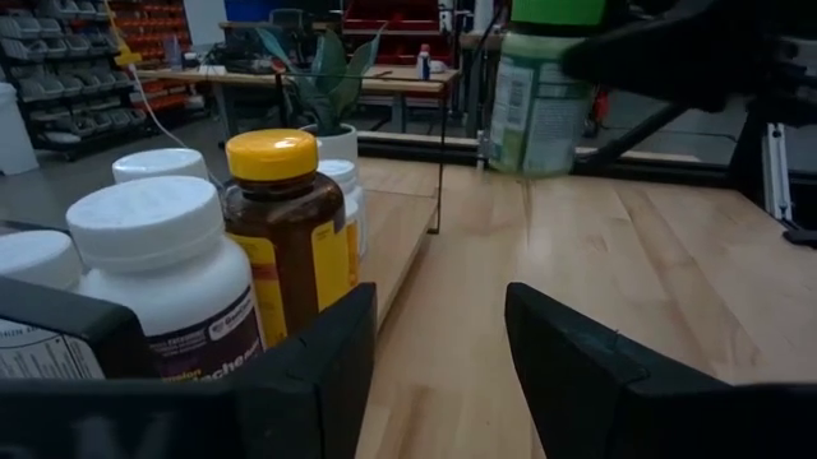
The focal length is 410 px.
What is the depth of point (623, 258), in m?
0.476
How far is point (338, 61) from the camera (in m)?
0.614
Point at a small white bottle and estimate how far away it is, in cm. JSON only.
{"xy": [166, 161], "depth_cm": 24.8}
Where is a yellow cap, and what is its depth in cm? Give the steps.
Position in the image: (271, 153)
Opposite edges: (227, 154), (317, 154)
Span in pixels = 317 - 227 = 90 px
Actual span ≈ 4.4 cm
Depth = focal length × actual span / span in pixels = 410 × 4.4 / 90 = 20.0 cm
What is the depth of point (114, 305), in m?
0.097
